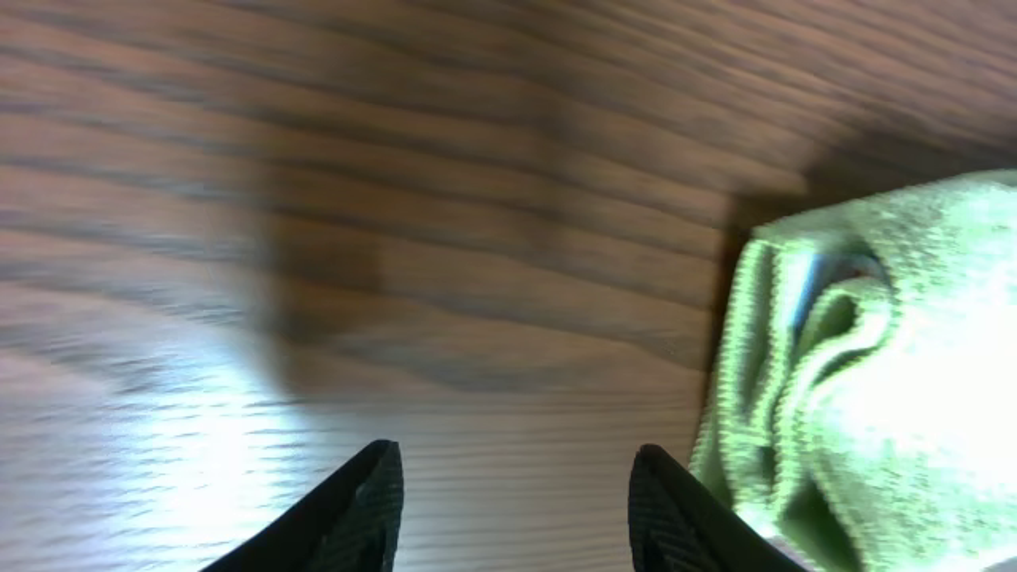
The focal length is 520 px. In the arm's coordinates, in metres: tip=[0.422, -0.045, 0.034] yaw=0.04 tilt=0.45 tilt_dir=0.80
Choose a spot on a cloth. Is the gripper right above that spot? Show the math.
Cloth: at (852, 455)
Where the gripper would land: (451, 388)
Gap right in the picture ≈ 0.111 m
Gap up in the picture ≈ -0.022 m
Picture right, in the arm's axes = (cos(yaw), sin(yaw)) = (cos(0.04), sin(0.04)) = (0.999, 0.040)
Picture up, in the arm's axes = (-sin(yaw), cos(yaw)) = (-0.040, 0.999)
Move = gap right × picture right + gap up × picture up = 0.111 × (0.999, 0.040) + (-0.022) × (-0.040, 0.999) = (0.112, -0.018) m
Goal = tip + move = (0.422, -0.045) + (0.112, -0.018) = (0.534, -0.063) m
Distance to move = √(0.112² + (-0.018)²) = 0.113 m
Lined up (within 0.02 m)? 0.113 ≥ 0.02, so no
